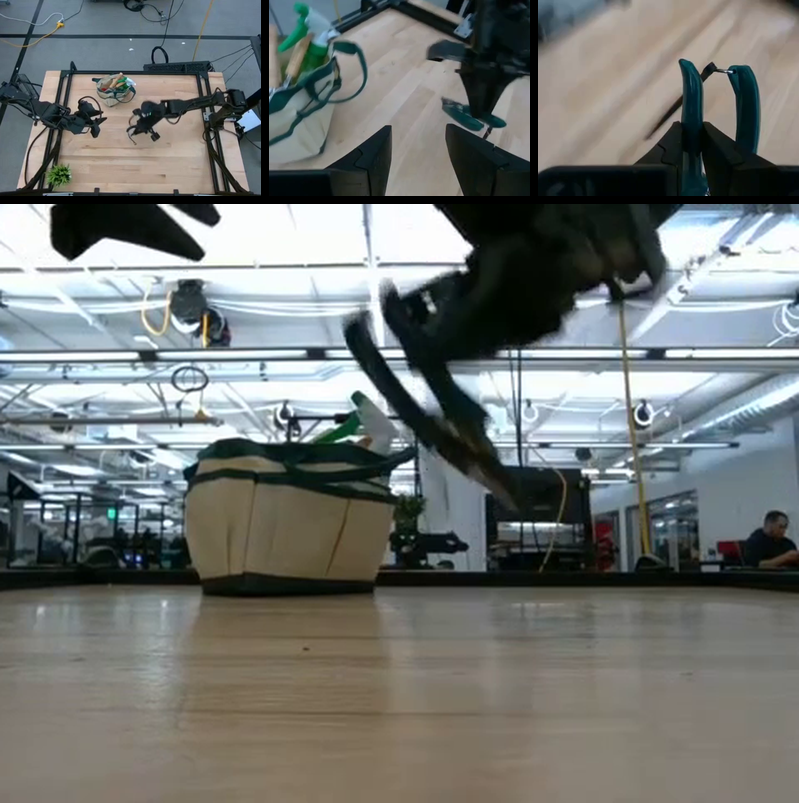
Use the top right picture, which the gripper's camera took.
Question: Compute the depth of the pruning shears at 689,103 in camera coordinates.
A. 18.0 cm B. 9.0 cm C. 4.5 cm
Answer: B.

Question: Taking depth into account, what's the distance between the pruning shears at 689,103 and pixel 794,99?
A. 27.2 cm B. 15.6 cm
Answer: A.

Question: What's the camera's distance to pixel 586,91?
A. 11.6 cm B. 25.5 cm C. 17.2 cm
Answer: B.

Question: Depth estimate for pixel 576,118, please.
A. 23.6 cm B. 15.0 cm
Answer: A.

Question: What distance is pixel 798,134 from the camera at?
A. 7.7 cm B. 45.4 cm C. 13.9 cm D. 25.2 cm
Answer: D.

Question: Could you check which is nearer to the camera, pixel 719,77 or pixel 753,30?
A. pixel 719,77 B. pixel 753,30
Answer: A.

Question: How much distance separates the camera from pixel 794,99?
A. 18.5 cm B. 28.0 cm
Answer: B.

Question: what depth is pixel 745,13 at
A. 37.0 cm B. 8.8 cm C. 18.1 cm D. 75.8 cm
Answer: A.

